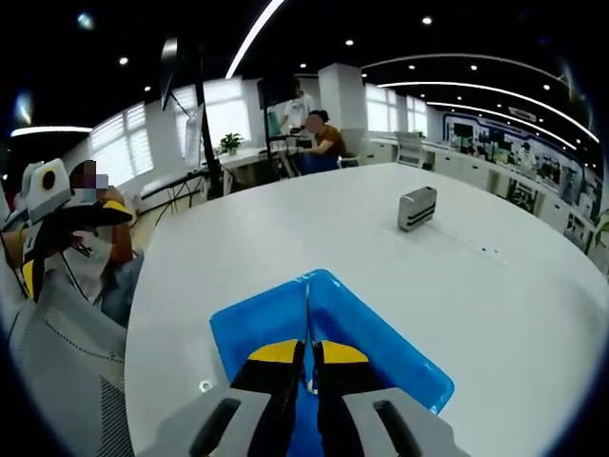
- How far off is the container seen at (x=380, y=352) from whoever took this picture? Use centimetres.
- about 14.0 centimetres
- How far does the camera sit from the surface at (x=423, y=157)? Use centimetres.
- about 213.6 centimetres
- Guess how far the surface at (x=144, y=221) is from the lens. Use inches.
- about 111.3 inches
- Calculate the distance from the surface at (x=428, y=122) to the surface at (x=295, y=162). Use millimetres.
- about 5830 millimetres
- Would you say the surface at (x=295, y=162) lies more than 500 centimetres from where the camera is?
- no
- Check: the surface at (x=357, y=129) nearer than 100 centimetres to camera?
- no
